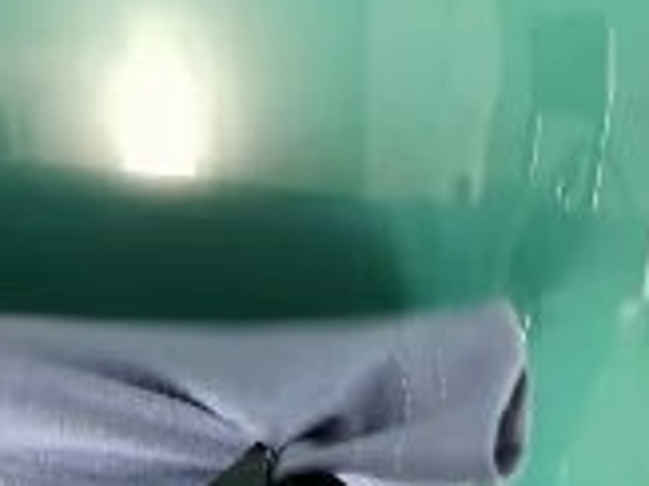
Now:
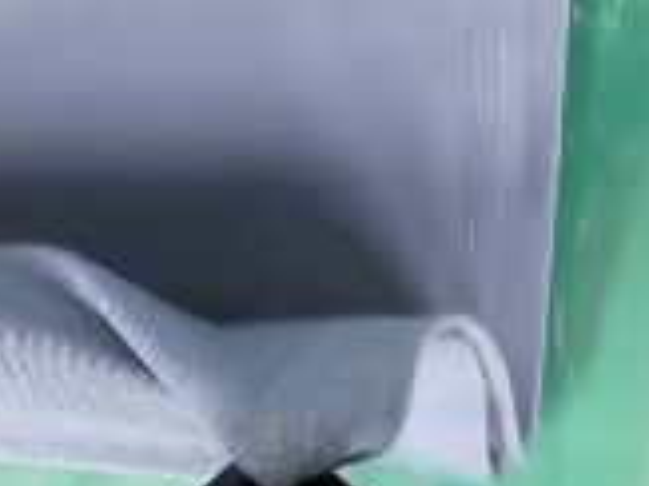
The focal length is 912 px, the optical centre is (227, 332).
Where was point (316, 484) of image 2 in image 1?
on the gripper
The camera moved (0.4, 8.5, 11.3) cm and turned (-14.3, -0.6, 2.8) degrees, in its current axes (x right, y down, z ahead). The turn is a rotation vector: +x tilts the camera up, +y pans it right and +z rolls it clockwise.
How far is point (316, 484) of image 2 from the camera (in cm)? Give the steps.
In image 1: it moves with the camera, so can't triangulate
Estimated depth ≈ 14.2 cm
